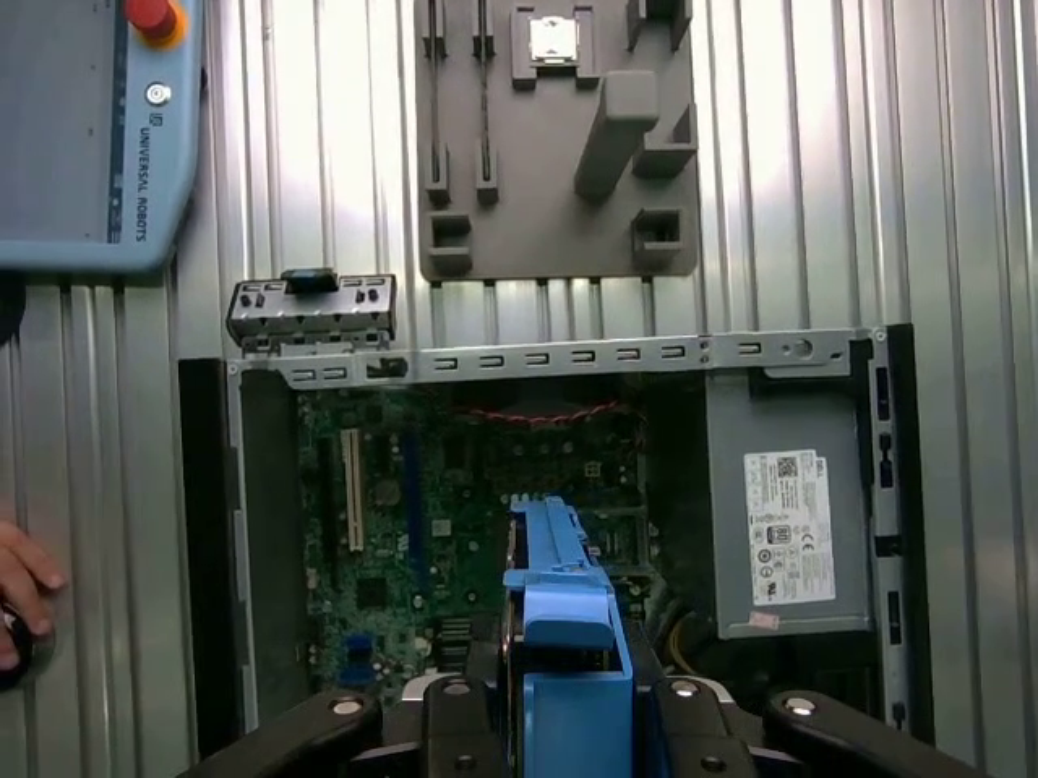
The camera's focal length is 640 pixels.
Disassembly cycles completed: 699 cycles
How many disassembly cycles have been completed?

A total of 699 cycles have been completed.

How long is the grey power-supply box @ column 787, row 511? A rough figure will do.

121 millimeters.

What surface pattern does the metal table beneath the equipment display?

The metal table has long parallel grooves running along its surface.

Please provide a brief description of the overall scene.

A robot gripper holds a blue component above an open computer case that exposes a green circuit board. The case rests on a metal work surface, with a grey fixture and a control tablet beyond it. A person's hand is partly visible at the left edge.

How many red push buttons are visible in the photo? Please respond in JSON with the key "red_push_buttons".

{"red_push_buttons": 1}

